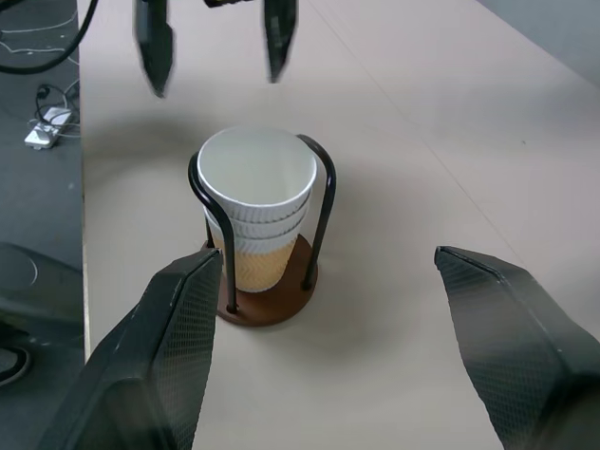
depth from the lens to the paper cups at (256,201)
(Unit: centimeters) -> 21.7
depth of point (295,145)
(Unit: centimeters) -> 24.0
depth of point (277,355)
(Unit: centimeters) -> 28.0
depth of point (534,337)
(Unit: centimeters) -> 6.5
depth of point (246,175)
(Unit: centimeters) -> 22.3
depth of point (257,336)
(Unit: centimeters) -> 28.6
